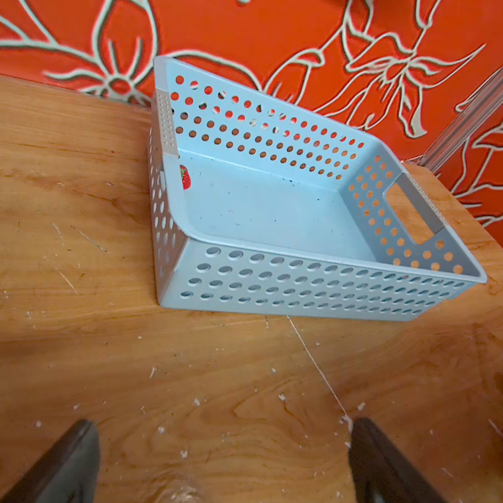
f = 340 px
**Question:** Approach-axis distance from fingertips to the perforated light-blue plastic basket at column 280, row 233, please. Use millimeters. Tell me briefly.
**Answer:** About 255 millimeters along the axis.

**Question:** Q: lateral offset of the perforated light-blue plastic basket at column 280, row 233 from the end effector's fingertips. Use millimeters. Tell me briefly.
**Answer:** About 59 millimeters to the right.

